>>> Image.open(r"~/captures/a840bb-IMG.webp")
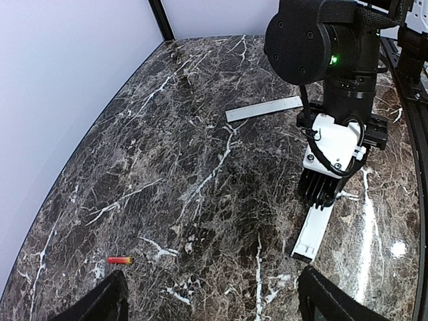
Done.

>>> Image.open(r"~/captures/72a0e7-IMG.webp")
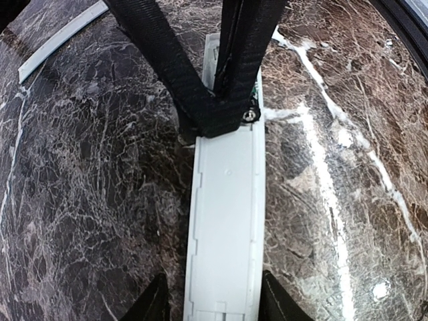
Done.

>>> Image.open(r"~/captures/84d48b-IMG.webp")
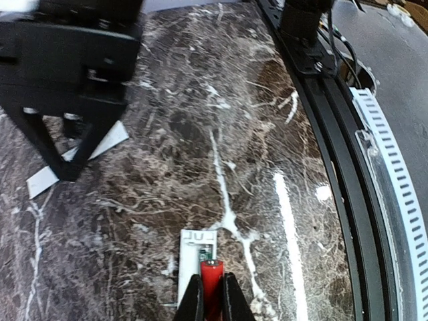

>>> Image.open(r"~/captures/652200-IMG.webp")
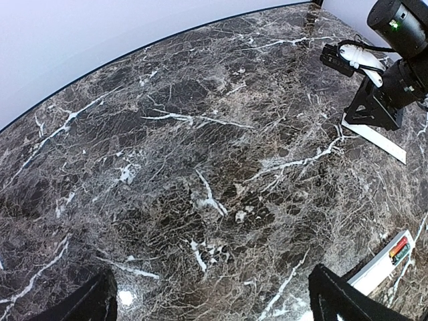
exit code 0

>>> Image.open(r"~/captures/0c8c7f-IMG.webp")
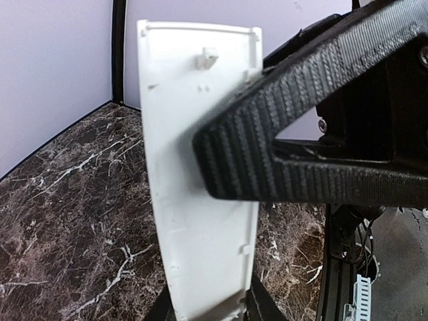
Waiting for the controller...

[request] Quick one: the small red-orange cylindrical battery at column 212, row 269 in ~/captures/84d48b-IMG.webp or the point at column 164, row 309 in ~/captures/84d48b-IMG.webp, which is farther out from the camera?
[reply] The point at column 164, row 309 in ~/captures/84d48b-IMG.webp.
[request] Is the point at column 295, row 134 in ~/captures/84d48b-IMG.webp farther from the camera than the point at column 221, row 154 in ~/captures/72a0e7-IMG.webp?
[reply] Yes.
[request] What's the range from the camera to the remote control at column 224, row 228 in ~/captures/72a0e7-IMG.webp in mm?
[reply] 83 mm.
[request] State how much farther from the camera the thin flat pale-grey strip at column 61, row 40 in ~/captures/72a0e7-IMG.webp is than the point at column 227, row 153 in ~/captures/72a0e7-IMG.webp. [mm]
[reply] 82 mm.
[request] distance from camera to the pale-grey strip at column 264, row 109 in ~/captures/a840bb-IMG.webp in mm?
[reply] 418 mm.
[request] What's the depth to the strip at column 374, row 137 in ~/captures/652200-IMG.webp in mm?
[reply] 328 mm.
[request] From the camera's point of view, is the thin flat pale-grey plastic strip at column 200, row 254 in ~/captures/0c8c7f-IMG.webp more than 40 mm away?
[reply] Yes.
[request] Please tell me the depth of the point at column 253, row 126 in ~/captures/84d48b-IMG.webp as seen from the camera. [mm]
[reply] 252 mm.
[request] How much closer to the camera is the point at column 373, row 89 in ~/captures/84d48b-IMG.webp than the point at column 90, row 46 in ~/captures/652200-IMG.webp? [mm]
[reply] 96 mm.
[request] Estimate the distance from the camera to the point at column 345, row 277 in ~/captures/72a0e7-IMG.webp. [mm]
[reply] 89 mm.
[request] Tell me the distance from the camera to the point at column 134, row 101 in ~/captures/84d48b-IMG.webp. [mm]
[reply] 278 mm.
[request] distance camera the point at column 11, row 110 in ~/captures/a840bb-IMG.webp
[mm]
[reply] 354 mm.
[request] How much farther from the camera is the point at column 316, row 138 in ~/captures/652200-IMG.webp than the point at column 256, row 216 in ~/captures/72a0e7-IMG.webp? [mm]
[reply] 242 mm.
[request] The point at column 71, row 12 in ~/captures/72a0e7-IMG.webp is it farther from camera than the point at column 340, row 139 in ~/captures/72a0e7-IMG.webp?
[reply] Yes.
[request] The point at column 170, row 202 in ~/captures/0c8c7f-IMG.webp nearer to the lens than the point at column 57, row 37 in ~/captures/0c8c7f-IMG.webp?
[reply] Yes.
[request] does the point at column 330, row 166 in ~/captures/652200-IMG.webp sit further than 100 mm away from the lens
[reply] Yes.
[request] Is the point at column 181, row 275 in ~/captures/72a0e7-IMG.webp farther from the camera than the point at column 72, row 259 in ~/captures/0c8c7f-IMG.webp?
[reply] No.
